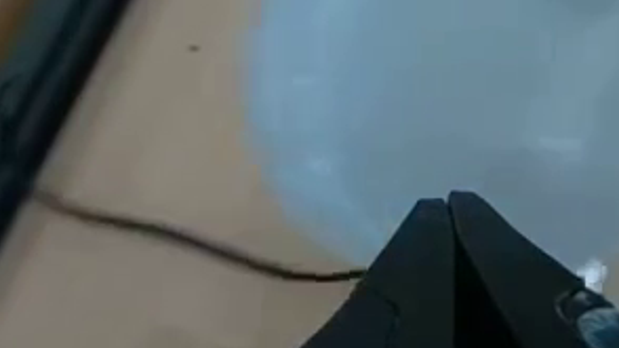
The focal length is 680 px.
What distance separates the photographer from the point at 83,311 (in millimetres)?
319

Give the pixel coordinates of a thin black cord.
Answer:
[167, 233]

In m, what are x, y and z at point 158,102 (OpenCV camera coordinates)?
(-0.072, -0.036, 0.341)

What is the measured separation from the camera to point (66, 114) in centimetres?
34.9

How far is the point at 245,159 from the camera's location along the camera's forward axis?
324mm

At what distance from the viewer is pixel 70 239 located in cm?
33.0

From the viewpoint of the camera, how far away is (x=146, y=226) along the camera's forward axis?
0.33 m

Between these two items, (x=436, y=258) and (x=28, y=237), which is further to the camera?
(x=28, y=237)

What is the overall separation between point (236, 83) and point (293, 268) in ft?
0.31

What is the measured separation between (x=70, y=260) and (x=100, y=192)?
0.03m

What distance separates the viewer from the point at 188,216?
322 millimetres

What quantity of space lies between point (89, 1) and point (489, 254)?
0.32m

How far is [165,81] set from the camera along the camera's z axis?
13.52 inches

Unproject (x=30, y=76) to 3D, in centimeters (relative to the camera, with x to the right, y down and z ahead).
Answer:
(-13.3, -4.8, 34.3)

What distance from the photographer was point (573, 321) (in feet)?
0.22

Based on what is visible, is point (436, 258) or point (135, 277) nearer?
point (436, 258)
